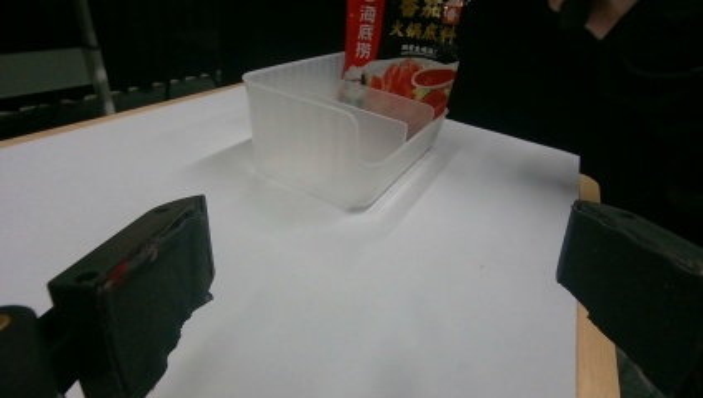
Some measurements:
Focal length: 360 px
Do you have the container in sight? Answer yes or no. Yes
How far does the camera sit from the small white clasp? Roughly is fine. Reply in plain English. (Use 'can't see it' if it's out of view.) can't see it
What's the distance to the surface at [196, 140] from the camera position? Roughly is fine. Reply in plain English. That's 40 centimetres.
